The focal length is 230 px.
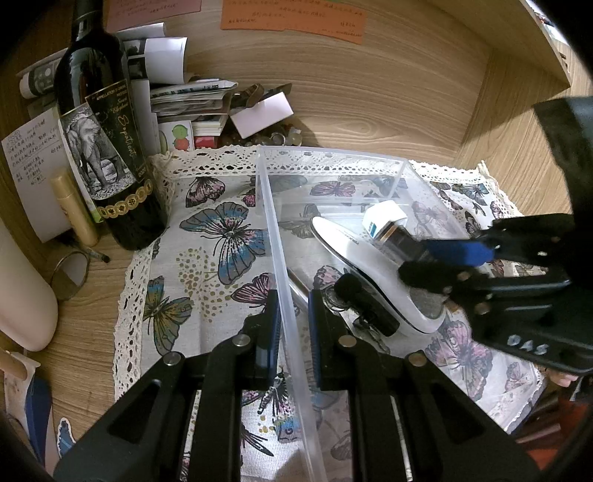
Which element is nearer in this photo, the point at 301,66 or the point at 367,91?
the point at 301,66

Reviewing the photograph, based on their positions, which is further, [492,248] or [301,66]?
[301,66]

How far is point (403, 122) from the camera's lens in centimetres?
36.0

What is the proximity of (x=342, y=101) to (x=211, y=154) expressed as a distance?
0.756ft

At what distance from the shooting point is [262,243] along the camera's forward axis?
8.34 inches

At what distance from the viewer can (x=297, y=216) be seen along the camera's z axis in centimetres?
24.1

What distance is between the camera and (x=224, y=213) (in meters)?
0.23

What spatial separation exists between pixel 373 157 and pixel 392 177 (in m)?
0.04

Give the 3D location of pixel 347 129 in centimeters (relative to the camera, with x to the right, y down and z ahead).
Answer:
(8.7, -19.0, 35.7)

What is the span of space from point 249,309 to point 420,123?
1.469ft

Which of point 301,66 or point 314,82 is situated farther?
point 314,82

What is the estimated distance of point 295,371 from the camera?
0.08m

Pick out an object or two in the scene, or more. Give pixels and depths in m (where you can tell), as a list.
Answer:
- wooden desk [85,297]
- butterfly cloth [208,260]: 0.193 m
- dark wine bottle [108,148]
- white charger plug [386,219]
- clear plastic bin [334,156]
- small black cylinder [365,304]: 0.155 m

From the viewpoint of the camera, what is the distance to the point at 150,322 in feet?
0.48

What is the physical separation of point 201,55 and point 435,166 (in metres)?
0.43

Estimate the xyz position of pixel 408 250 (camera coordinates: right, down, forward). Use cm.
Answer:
(7.9, 0.8, 14.8)

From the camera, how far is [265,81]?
0.891 ft

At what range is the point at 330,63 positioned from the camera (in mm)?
265
